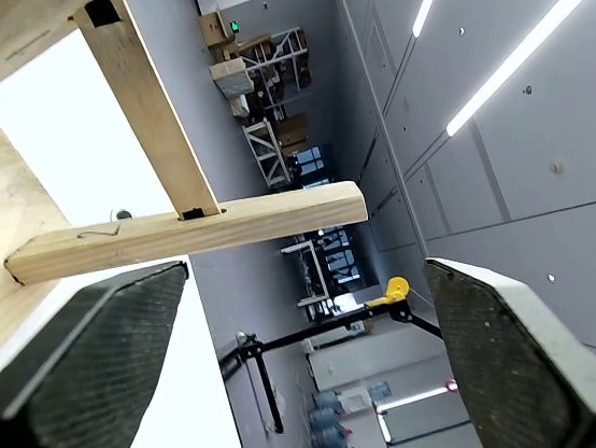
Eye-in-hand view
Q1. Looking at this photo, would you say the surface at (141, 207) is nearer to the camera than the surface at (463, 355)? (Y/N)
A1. N

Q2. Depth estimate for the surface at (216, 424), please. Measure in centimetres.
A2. The depth is 36.5 cm.

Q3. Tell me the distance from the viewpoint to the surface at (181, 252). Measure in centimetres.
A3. About 18.0 cm.

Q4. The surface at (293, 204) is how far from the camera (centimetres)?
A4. 16.7 cm.

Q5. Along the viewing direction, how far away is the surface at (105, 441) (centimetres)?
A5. 6.0 cm from the camera.

